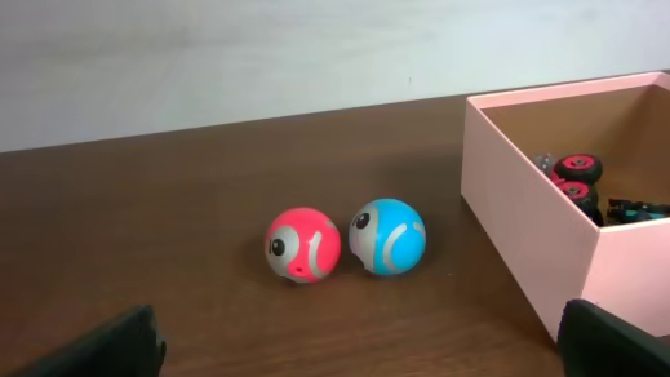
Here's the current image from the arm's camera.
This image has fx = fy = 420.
What sign is the black wheel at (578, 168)'s horizontal offset from centre if leftward counts as positive, positive or negative? Return JSON.
Answer: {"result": "negative"}
If the arm was aimed at the black wheel but stopped at the blue face ball, on which side of its target did it miss, right or left? Return JSON.
Answer: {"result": "left"}
